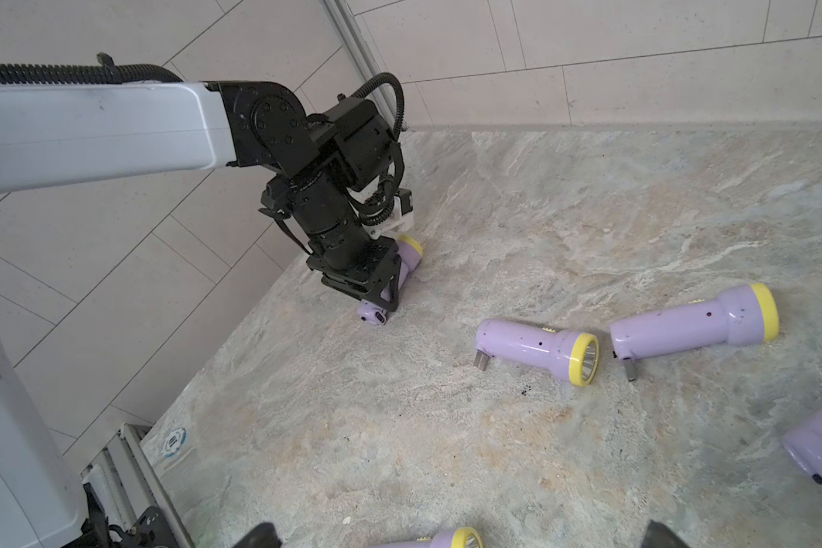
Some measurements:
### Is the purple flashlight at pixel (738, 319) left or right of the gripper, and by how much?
right 8.8 inches

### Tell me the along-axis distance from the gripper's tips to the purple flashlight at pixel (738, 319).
8.6 inches

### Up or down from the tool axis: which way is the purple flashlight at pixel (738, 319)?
down

